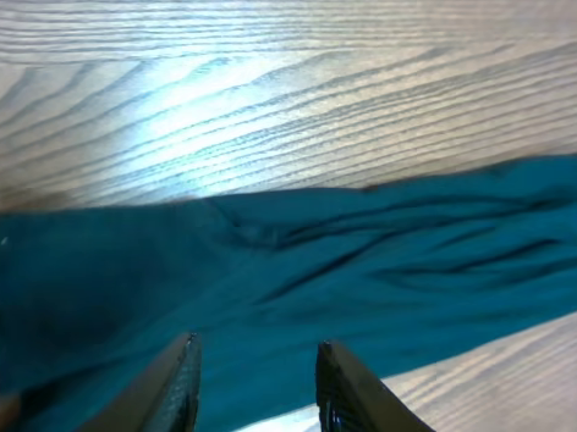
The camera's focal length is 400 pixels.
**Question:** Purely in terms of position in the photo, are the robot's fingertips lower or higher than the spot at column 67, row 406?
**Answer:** In the photo, the robot's fingertips appear higher than the spot at column 67, row 406.

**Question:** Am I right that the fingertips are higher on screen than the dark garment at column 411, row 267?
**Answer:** No.

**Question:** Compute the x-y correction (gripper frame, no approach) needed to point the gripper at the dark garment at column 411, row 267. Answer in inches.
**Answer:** Go 4.8 inches right and 4.3 inches down.

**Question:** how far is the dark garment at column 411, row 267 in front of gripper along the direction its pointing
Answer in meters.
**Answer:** Roughly 0.198 meters.

